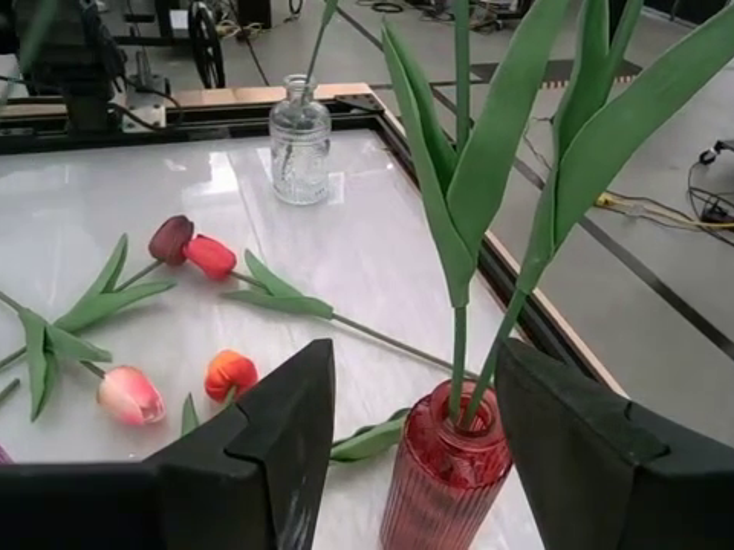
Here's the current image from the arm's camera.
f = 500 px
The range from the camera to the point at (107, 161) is 0.60 m.
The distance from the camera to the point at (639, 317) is 1.72 m.
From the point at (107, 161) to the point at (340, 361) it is 0.41 m.
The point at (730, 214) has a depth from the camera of 2.28 m.
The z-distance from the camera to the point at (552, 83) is 3.50 m.
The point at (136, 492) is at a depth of 0.03 m.
